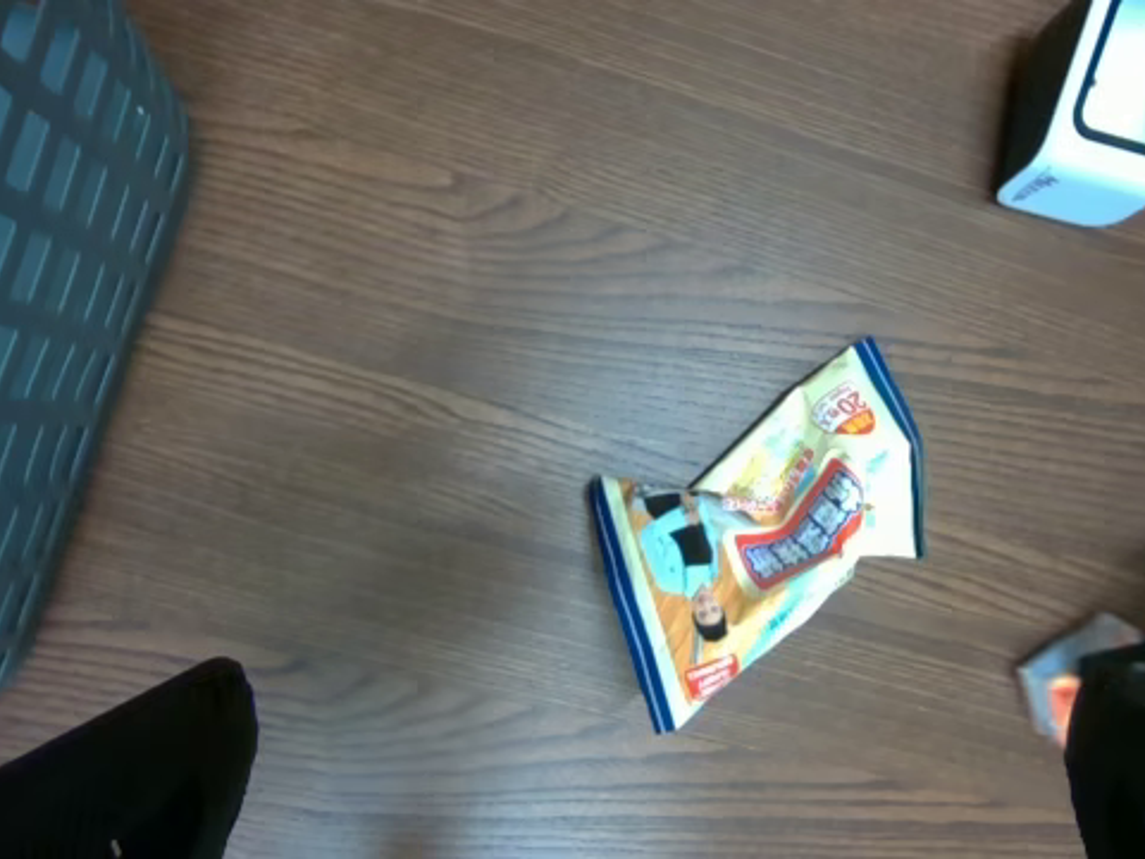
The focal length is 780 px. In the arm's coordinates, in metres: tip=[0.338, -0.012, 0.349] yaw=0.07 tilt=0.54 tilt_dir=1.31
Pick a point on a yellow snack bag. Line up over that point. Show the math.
Yellow snack bag: at (733, 549)
Where the gripper would land: (525, 522)
Gap right in the picture ~ 0.107 m
Gap up in the picture ~ -0.012 m
Picture right, in the arm's axes = (cos(yaw), sin(yaw)) = (cos(0.07), sin(0.07)) = (0.998, 0.070)
Picture up, in the arm's axes = (-sin(yaw), cos(yaw)) = (-0.070, 0.998)
Move = gap right * picture right + gap up * picture up = 0.107 * (0.998, 0.070) + (-0.012) * (-0.070, 0.998) = (0.108, -0.004) m
New position = tip + move = (0.338, -0.012) + (0.108, -0.004) = (0.446, -0.016) m
Distance to move = sqrt(0.108**2 + (-0.004)**2) = 0.108 m
Already lined up (within 0.02 m)? 0.108 >= 0.02, so no
